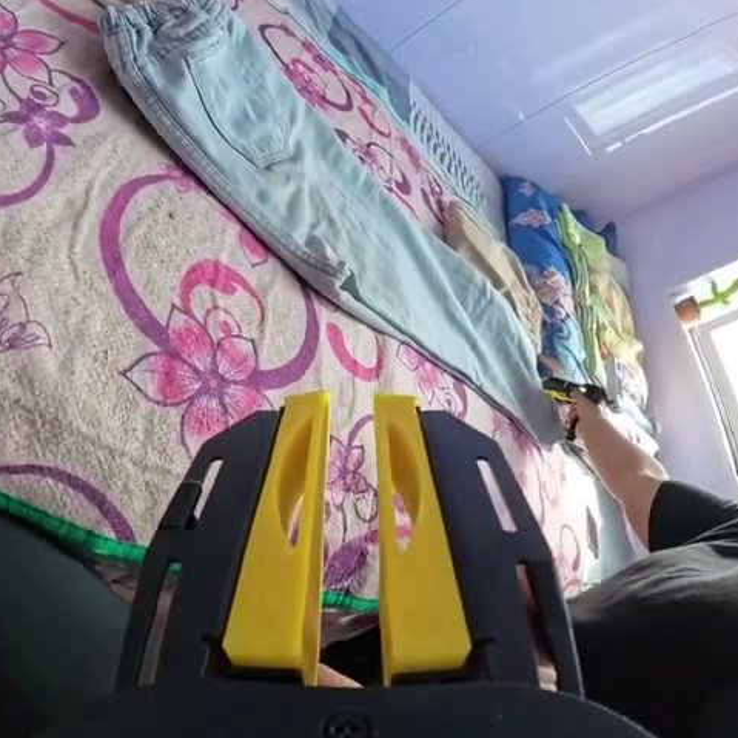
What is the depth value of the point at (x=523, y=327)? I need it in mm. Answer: 1006 millimetres.
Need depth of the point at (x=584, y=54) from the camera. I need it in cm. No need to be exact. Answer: 134 centimetres.
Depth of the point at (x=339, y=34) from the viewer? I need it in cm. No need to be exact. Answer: 109 centimetres.
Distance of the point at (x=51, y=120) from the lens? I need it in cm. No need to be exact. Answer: 30 centimetres.
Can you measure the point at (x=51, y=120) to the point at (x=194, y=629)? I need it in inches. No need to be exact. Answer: 18 inches.
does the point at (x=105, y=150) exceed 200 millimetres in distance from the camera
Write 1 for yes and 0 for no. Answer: 1
